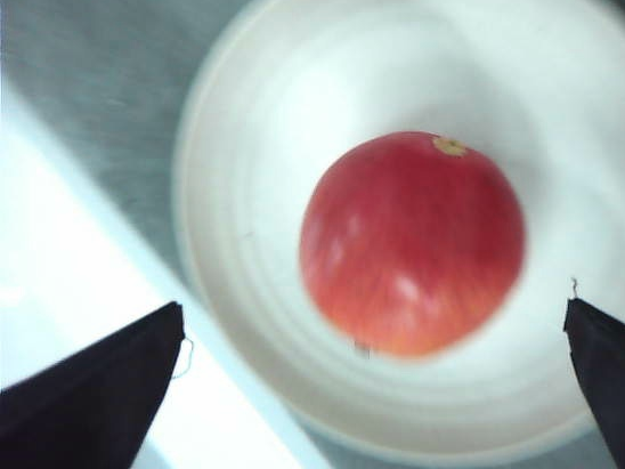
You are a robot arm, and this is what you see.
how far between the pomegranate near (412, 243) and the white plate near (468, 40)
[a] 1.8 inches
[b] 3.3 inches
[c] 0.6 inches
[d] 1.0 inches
b
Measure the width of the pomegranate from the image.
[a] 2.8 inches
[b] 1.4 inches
a
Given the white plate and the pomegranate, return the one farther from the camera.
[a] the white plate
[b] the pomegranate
a
